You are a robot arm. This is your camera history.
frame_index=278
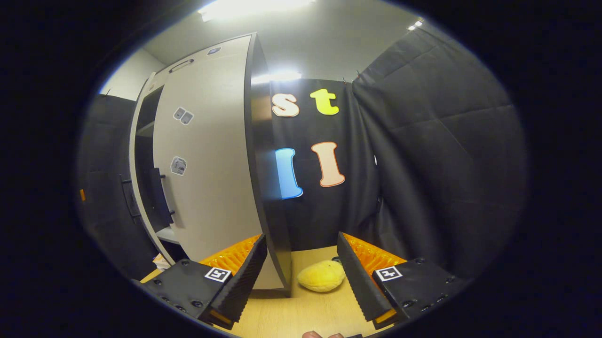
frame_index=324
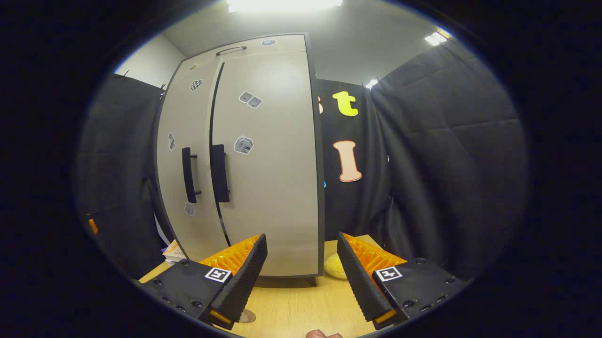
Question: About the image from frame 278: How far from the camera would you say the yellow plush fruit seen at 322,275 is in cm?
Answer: 42

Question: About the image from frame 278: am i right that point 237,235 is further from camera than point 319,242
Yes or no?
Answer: No.

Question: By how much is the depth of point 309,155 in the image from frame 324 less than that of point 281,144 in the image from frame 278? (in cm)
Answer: 54

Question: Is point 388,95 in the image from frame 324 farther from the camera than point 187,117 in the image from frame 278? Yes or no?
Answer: Yes.

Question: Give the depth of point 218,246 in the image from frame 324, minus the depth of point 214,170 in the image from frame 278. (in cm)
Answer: 5

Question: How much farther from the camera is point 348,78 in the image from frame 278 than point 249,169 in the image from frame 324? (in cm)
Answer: 80

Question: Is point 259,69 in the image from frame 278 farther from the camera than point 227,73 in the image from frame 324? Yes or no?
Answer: Yes.

